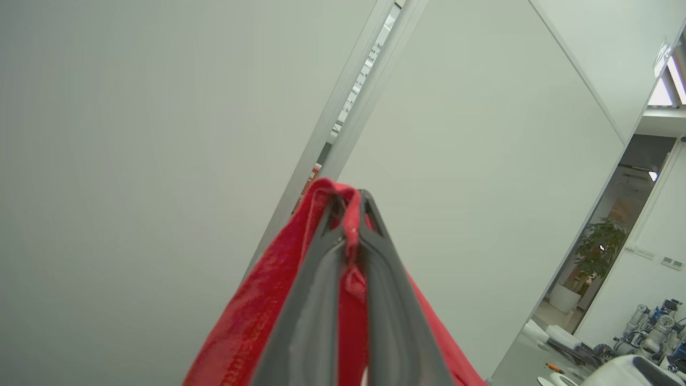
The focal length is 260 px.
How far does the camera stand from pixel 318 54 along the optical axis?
44.2 centimetres

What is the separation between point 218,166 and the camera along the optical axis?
42.6cm

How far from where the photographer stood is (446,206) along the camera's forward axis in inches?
24.81

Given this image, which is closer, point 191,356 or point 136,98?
point 136,98

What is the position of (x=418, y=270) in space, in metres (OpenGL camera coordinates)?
(0.189, -0.216, -0.646)

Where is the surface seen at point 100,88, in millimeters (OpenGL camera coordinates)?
(-333, 131, -345)

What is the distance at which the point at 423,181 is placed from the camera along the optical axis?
1.923 feet

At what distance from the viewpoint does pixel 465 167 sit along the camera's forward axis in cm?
62.2

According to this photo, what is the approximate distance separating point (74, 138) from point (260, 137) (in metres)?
0.25

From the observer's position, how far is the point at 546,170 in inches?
29.06

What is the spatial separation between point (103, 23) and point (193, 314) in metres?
0.47

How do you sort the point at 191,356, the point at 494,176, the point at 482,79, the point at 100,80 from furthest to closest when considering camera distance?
the point at 494,176 > the point at 482,79 > the point at 191,356 > the point at 100,80

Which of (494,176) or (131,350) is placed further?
(494,176)

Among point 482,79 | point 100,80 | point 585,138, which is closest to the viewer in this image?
point 100,80

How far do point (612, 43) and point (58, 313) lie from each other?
1.40 meters

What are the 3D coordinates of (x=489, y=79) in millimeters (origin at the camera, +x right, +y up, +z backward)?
(330, 234, -583)

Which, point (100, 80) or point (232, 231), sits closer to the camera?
point (100, 80)

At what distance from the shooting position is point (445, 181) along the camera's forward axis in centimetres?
61.0

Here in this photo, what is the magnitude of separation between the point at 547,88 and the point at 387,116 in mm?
477

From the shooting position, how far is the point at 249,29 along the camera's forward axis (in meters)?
0.40

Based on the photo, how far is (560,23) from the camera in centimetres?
61.7

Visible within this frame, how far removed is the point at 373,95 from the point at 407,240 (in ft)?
1.10

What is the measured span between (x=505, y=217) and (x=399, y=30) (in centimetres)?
56.9
